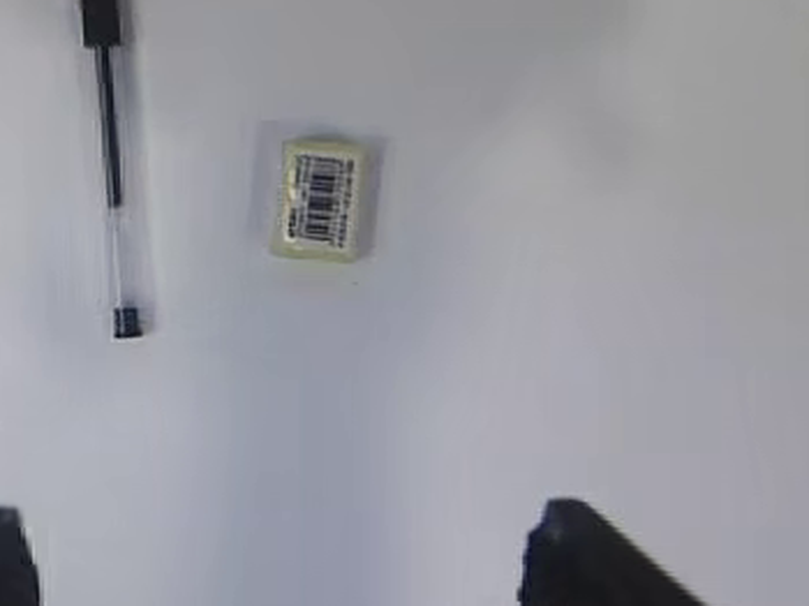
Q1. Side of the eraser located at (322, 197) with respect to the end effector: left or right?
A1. Right, no doubt.

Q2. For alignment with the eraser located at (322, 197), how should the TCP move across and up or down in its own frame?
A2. Move the gripper 1.7 cm to the right and 2.8 cm down.

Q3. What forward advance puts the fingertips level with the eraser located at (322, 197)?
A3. Estimated 18.8 cm.

